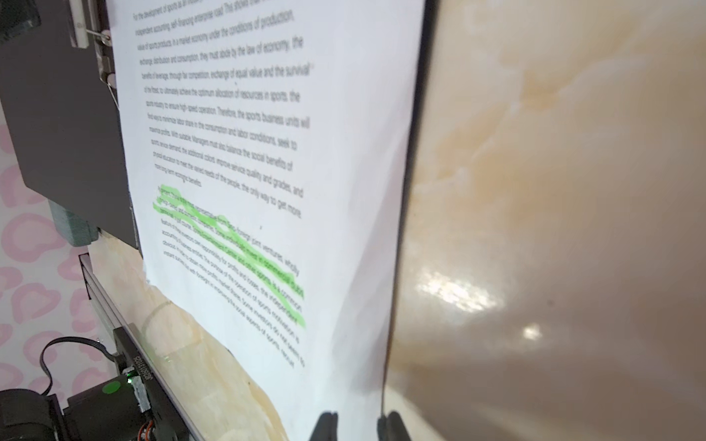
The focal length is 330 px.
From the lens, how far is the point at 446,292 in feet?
0.277

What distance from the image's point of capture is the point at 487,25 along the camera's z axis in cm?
6.7

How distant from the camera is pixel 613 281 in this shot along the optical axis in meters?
0.060

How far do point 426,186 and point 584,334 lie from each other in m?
0.044

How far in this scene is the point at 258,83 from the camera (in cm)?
11.4

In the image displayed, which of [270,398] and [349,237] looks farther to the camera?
[270,398]

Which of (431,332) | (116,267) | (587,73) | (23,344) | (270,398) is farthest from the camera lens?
(23,344)

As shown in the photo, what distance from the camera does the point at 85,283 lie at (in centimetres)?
57.4

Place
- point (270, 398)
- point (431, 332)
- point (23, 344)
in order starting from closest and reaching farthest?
point (431, 332) → point (270, 398) → point (23, 344)

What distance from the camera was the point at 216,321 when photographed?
0.189 m

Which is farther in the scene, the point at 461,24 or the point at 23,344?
the point at 23,344

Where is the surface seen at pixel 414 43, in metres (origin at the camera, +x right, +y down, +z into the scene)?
(0.014, -0.036, 0.076)

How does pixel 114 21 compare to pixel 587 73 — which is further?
pixel 114 21

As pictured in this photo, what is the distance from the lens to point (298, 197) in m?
0.111

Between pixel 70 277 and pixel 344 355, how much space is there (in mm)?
644

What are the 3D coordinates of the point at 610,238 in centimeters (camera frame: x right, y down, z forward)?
(4.6, 0.3, 5.9)

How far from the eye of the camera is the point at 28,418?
279 mm

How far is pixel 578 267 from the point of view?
6.3 centimetres

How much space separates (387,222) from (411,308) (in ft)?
0.078

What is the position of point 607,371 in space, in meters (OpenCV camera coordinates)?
(0.049, 0.028, 0.063)

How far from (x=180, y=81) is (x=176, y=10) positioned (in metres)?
0.026

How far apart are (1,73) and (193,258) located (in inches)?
12.51

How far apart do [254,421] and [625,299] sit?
18.9 cm
